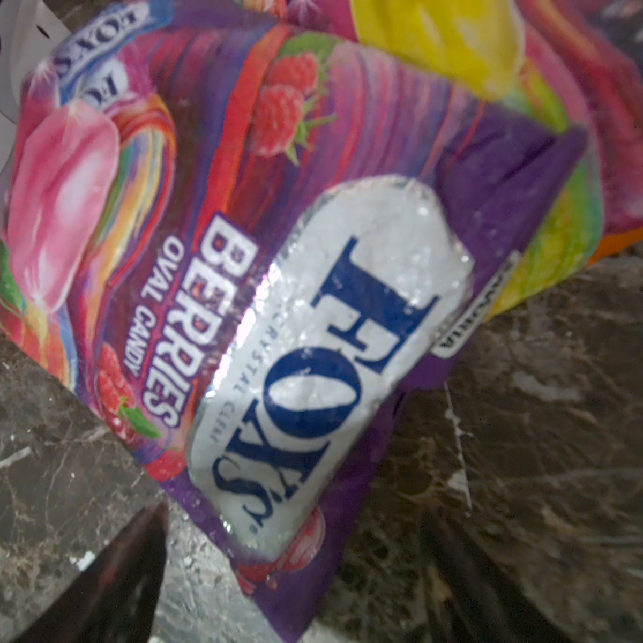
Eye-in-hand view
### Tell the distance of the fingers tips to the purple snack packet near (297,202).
0.076 m away.

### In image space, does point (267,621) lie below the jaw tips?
Yes.

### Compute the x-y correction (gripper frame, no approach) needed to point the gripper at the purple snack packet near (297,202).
Go 0.002 m right and 0.076 m up.

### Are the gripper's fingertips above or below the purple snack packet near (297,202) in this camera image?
In the camera image, the gripper's fingertips are below the purple snack packet near (297,202).

